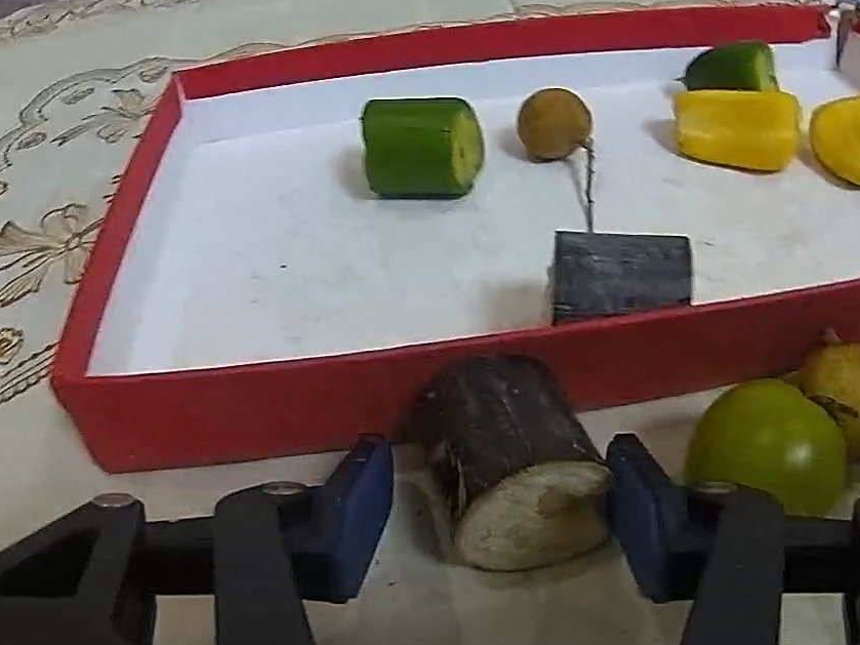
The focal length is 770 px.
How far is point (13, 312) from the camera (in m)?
0.225
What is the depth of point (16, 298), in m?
0.231
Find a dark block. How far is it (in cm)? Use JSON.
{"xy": [599, 273], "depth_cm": 17.5}
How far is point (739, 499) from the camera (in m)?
0.095
